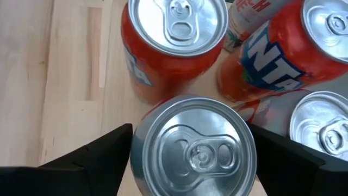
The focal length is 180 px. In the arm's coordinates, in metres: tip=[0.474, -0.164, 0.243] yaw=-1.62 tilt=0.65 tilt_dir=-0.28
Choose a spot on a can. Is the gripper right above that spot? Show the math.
Can: pixel (193, 147)
Going straight down, the gripper lands at: (190, 129)
Error right in the image: about -0.005 m
Error up in the image: about -0.011 m
Image right, in the arm's axes = (cos(yaw), sin(yaw)) = (cos(-1.62), sin(-1.62)) = (-0.049, -0.999)
Image up, in the arm's axes = (-sin(yaw), cos(yaw)) = (0.999, -0.049)
Move = error right * image right + error up * image up = -0.005 * (-0.049, -0.999) + (-0.011) * (0.999, -0.049) = (-0.011, 0.006) m
Target = tip + move = (0.474, -0.164) + (-0.011, 0.006) = (0.463, -0.158) m
Distance to move = sqrt((-0.011)^2 + 0.006^2) = 0.013 m
Lined up (within 0.02 m)? 0.013 < 0.02, so yes
